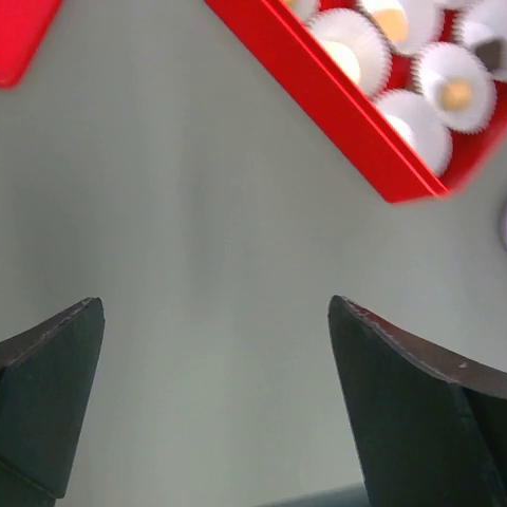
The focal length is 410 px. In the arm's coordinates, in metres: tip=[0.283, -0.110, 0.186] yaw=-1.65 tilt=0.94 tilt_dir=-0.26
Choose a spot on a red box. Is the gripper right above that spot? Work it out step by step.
Red box: pixel (266, 26)
Where the gripper would land: (165, 288)
Error right in the image ≈ 0.065 m
Error up in the image ≈ 0.187 m
Image right, in the arm's axes = (cos(yaw), sin(yaw)) = (cos(-1.65), sin(-1.65)) = (-0.079, -0.997)
Image up, in the arm's axes = (-sin(yaw), cos(yaw)) = (0.997, -0.079)
Move = error right × image right + error up × image up = 0.065 × (-0.079, -0.997) + 0.187 × (0.997, -0.079) = (0.181, -0.080) m
New position = tip + move = (0.283, -0.110) + (0.181, -0.080) = (0.464, -0.190) m
Length of the move = √(0.181² + (-0.080)²) = 0.198 m
Lined up (within 0.02 m)? 0.198 ≥ 0.02, so no
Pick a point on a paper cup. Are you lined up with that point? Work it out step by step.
Paper cup: pixel (339, 31)
Where the gripper would land: (165, 288)
Error right in the image ≈ 0.132 m
Error up in the image ≈ 0.202 m
Image right, in the arm's axes = (cos(yaw), sin(yaw)) = (cos(-1.65), sin(-1.65)) = (-0.079, -0.997)
Image up, in the arm's axes = (-sin(yaw), cos(yaw)) = (0.997, -0.079)
Move = error right × image right + error up × image up = 0.132 × (-0.079, -0.997) + 0.202 × (0.997, -0.079) = (0.191, -0.148) m
New position = tip + move = (0.283, -0.110) + (0.191, -0.148) = (0.474, -0.258) m
Length of the move = √(0.191² + (-0.148)²) = 0.242 m
Lined up (within 0.02 m)? 0.242 ≥ 0.02, so no
